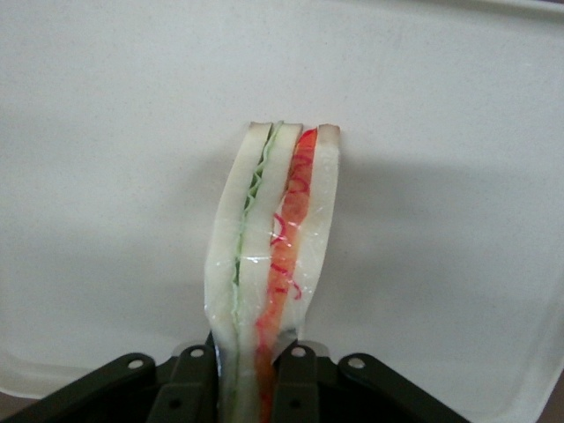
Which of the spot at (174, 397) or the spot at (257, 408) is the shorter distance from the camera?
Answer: spot at (174, 397)
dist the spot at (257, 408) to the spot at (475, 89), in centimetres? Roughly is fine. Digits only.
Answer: 18
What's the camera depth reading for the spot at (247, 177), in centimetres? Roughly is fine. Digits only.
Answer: 15
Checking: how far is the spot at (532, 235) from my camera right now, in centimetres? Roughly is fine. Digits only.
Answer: 20
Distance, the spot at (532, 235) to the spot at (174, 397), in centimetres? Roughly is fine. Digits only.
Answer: 21
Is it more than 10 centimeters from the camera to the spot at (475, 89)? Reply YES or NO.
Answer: YES
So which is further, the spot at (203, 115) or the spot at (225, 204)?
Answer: spot at (203, 115)
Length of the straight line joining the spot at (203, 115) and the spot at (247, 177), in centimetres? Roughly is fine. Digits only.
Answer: 5
